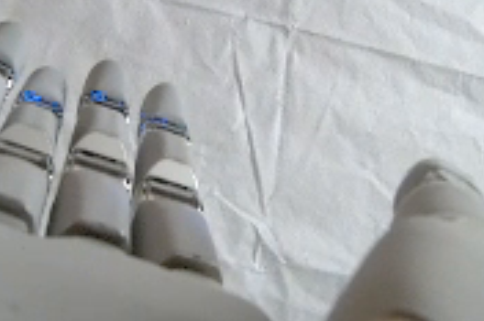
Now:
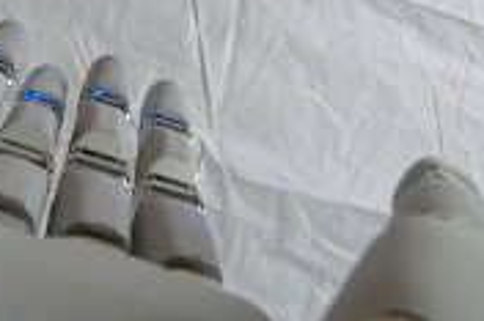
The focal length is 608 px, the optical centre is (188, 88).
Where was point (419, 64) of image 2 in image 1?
[469, 133]
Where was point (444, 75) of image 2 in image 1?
out of view
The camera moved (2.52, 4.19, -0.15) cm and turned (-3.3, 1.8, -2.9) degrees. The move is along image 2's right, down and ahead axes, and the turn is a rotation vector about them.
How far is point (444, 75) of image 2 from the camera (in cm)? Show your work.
In image 1: out of view, so can't triangulate
Depth by eye ≈ 62.3 cm
